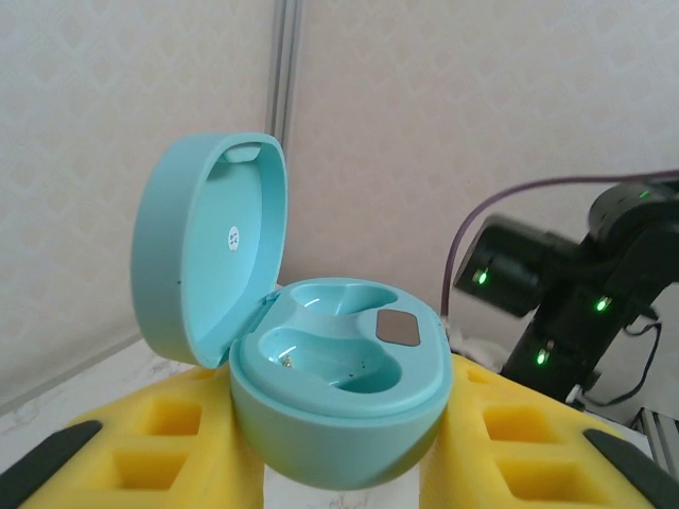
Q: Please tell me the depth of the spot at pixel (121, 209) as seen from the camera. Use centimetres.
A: Looks like 55.5 cm.
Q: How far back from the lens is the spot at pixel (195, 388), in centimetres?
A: Roughly 7.5 cm.
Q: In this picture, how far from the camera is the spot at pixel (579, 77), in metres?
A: About 0.570 m from the camera.
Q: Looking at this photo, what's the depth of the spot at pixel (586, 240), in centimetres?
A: About 31.3 cm.
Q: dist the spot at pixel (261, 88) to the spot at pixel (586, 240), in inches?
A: Straight line: 23.4 in.
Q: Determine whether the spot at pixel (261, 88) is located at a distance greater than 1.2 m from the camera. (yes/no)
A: No
